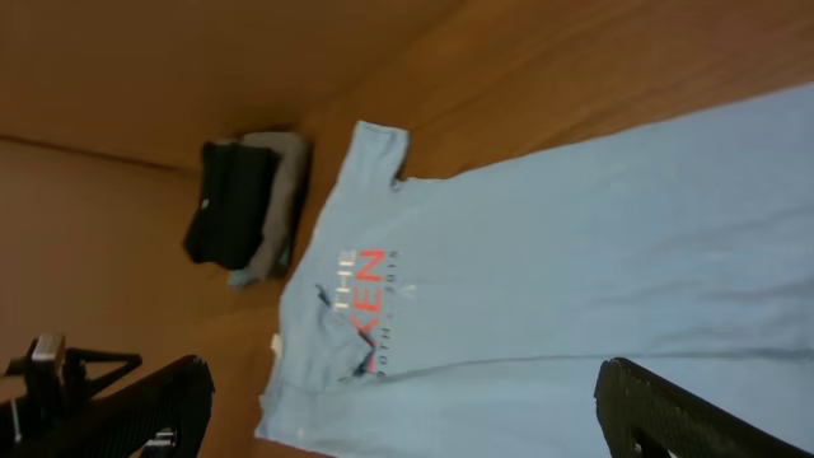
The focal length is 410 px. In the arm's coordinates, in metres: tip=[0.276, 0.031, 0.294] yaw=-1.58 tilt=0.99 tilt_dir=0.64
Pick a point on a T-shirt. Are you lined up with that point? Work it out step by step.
T-shirt: pixel (617, 246)
Going straight down, the gripper lands at: (681, 363)
Offset right in the image ≈ -0.033 m
Offset up in the image ≈ 0.097 m
Image right, in the arm's axes = (cos(yaw), sin(yaw)) = (cos(-1.58), sin(-1.58)) = (-0.009, -1.000)
Image up, in the arm's axes = (-sin(yaw), cos(yaw)) = (1.000, -0.009)
Move = offset right × image right + offset up × image up = -0.033 × (-0.009, -1.000) + 0.097 × (1.000, -0.009) = (0.097, 0.032) m
New position = tip + move = (0.276, 0.031) + (0.097, 0.032) = (0.373, 0.063) m
Distance to move = √(0.097² + 0.032²) = 0.102 m
Lined up (within 0.02 m)? 0.102 ≥ 0.02, so no
